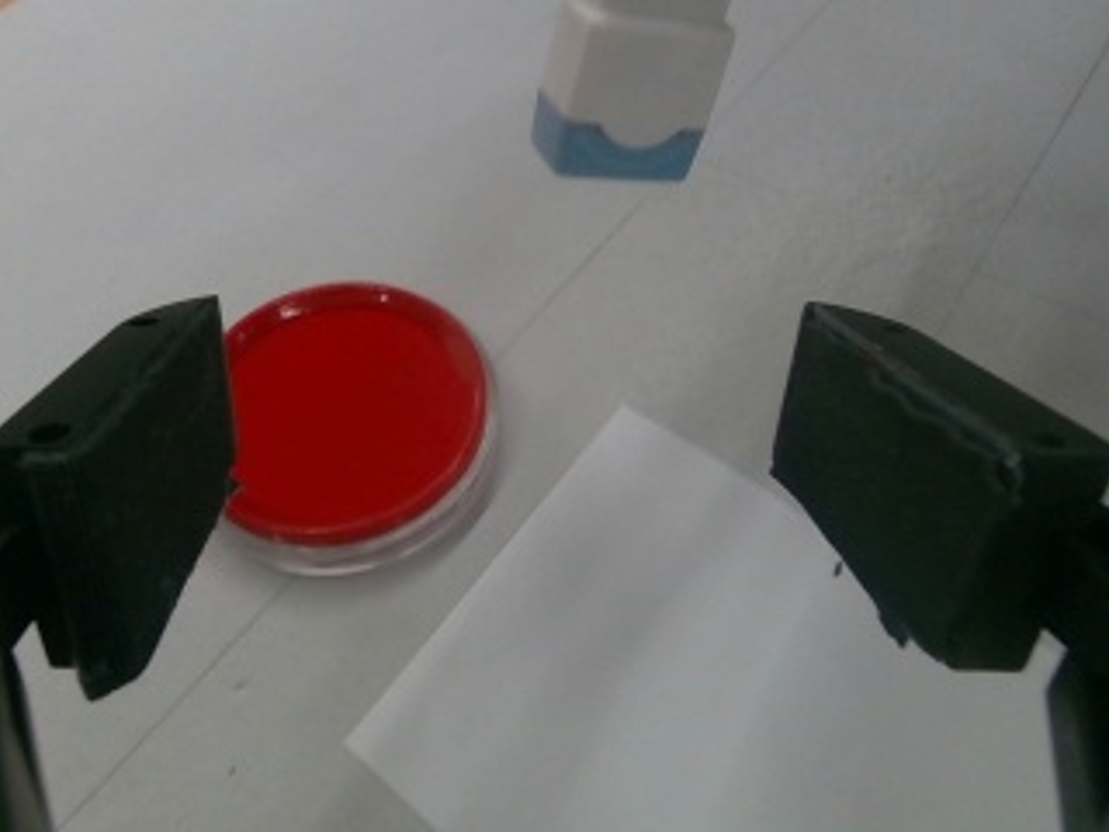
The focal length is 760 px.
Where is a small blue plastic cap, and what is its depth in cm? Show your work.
Pixel: (577, 147)
Endpoints: (534, 130), (689, 167)
Size in the image = √((689 - 534)² + (167 - 130)²) = 159 px
Real size ≈ 2.6 cm
Distance from the camera = focal length · real size / size in the image = 760 · 2.6 / 159 = 12.4 cm
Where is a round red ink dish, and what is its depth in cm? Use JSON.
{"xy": [358, 369], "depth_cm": 19.2}
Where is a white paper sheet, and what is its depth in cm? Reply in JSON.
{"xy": [663, 684], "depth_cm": 15.7}
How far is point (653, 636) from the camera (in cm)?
16.2
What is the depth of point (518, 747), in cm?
15.2
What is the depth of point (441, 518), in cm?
17.7
